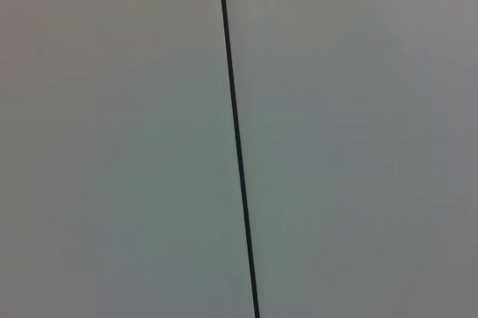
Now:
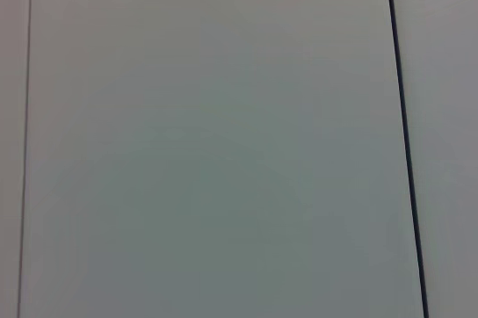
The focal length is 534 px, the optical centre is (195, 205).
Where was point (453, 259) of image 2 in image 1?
[277, 203]
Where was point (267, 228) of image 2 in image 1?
[92, 178]
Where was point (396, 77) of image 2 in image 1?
[223, 13]
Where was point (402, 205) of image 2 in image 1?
[229, 149]
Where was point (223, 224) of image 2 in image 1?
[43, 175]
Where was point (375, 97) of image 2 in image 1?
[202, 35]
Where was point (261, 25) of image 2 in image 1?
out of view
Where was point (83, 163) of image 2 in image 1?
out of view
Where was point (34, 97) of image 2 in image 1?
out of view
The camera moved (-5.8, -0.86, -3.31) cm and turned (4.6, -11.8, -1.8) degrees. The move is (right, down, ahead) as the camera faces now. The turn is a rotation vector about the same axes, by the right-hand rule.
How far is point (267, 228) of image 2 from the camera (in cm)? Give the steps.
Match in image 1: (92, 178)
Lens distortion: small
With the camera's turn undone = (92, 178) rotated by (-4.6, 11.8, 1.8) degrees = (204, 220)
Parallax in x = 204 - 267 = -63 px
Pixels from centre = 204 - 195 = 9 px
Depth = (focal length * move right - pixels from centre * move ahead) / parallax = (534 * (-5.8) - 9 * (-3.31)) / (-63) = (-3097.2 - (-29.79)) / (-63) = -3067.41 / (-63) = 48.7 cm
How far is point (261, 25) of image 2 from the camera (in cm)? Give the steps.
Match in image 1: out of view, so can't triangulate
Estimated depth ≈ 52.3 cm
